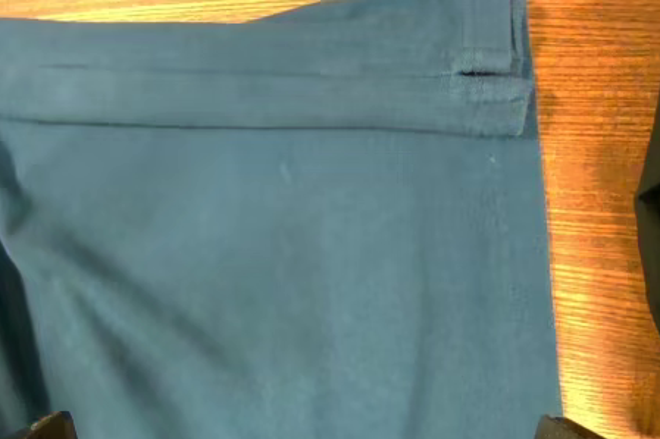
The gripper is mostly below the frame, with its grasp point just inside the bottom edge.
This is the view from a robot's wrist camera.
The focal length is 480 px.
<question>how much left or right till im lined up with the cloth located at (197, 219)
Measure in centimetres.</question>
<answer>left by 7</answer>
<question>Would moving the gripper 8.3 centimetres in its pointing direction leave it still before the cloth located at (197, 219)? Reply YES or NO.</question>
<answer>YES</answer>
